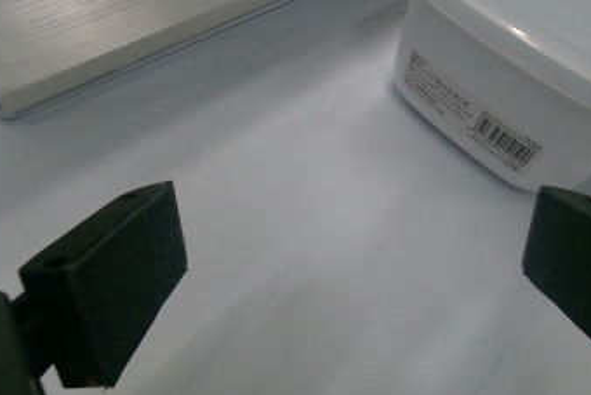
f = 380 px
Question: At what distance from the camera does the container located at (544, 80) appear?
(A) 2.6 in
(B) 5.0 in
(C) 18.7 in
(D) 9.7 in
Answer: (B) 5.0 in

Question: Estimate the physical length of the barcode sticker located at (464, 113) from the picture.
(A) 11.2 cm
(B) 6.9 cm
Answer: (B) 6.9 cm

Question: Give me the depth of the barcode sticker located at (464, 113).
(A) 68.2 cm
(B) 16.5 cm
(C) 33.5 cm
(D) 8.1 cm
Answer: (B) 16.5 cm

